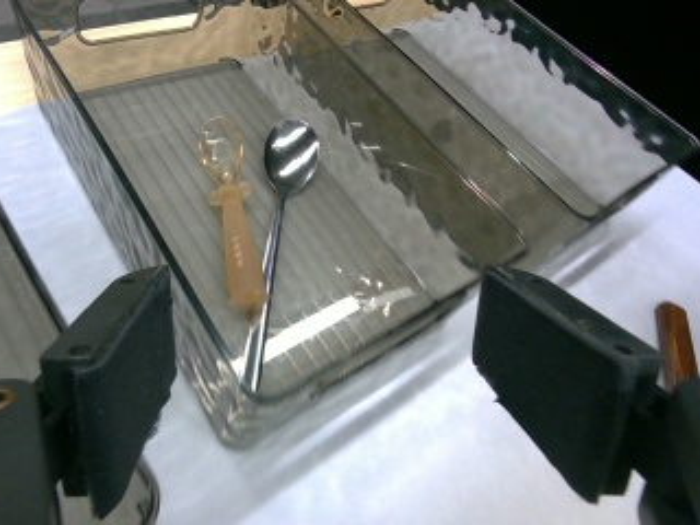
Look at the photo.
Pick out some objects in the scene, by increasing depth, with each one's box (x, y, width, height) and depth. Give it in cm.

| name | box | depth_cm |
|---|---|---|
| brown wooden handle | [212, 184, 55, 131] | 25.3 |
| transparent gray plastic bin | [13, 0, 683, 446] | 26.7 |
| silver metal spoon | [243, 120, 76, 272] | 28.8 |
| brown wooden handle | [656, 302, 42, 87] | 30.0 |
| tan plastic utensil | [199, 116, 68, 199] | 31.3 |
| transparent gray plastic bin | [361, 0, 339, 221] | 36.2 |

